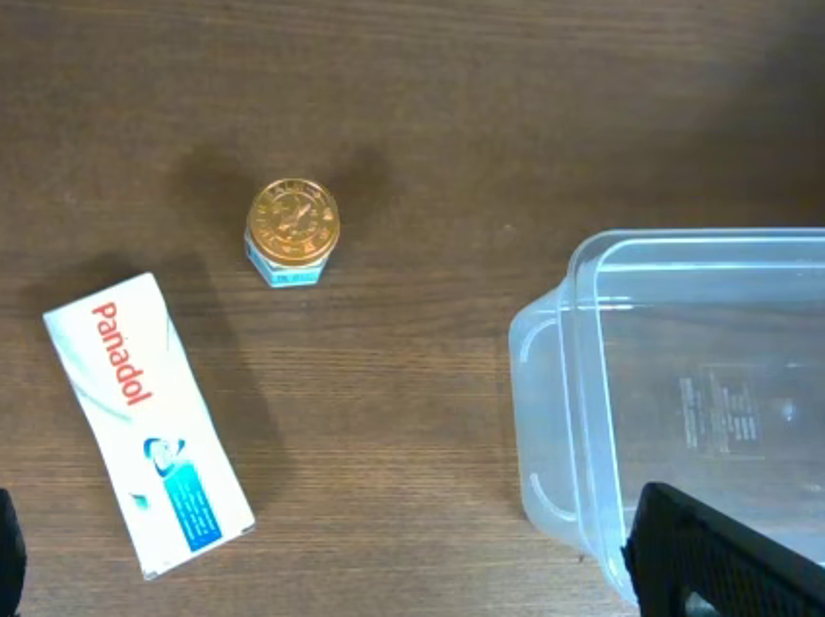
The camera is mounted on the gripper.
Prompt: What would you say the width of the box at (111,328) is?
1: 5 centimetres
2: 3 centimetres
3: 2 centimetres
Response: 1

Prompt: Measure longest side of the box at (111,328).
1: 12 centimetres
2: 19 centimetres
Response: 1

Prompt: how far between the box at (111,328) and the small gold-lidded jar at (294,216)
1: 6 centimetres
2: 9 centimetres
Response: 2

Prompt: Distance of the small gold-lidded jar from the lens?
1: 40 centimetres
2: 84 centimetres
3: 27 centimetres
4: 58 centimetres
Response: 3

